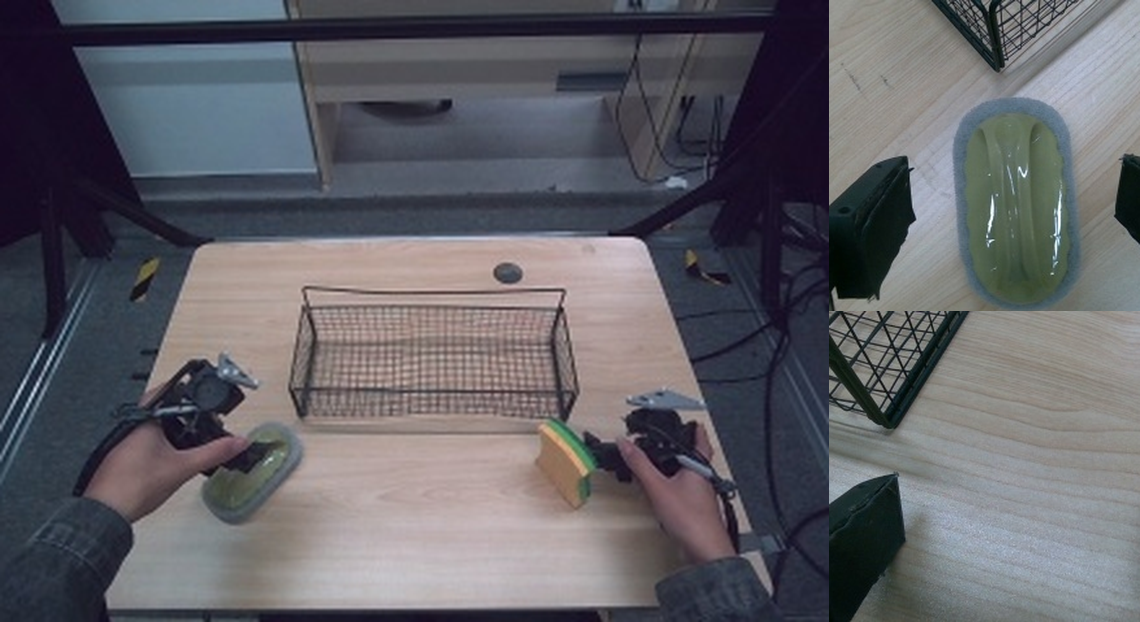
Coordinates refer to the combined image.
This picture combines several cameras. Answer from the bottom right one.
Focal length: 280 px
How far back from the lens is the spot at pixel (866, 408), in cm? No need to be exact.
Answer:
10 centimeters
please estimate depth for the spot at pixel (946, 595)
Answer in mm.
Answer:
89 millimeters
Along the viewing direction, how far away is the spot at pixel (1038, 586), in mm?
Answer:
87 millimeters
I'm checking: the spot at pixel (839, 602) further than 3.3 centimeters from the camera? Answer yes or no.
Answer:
Yes
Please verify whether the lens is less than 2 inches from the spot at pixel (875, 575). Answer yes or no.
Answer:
No
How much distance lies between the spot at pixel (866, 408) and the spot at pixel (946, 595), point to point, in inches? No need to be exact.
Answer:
3 inches
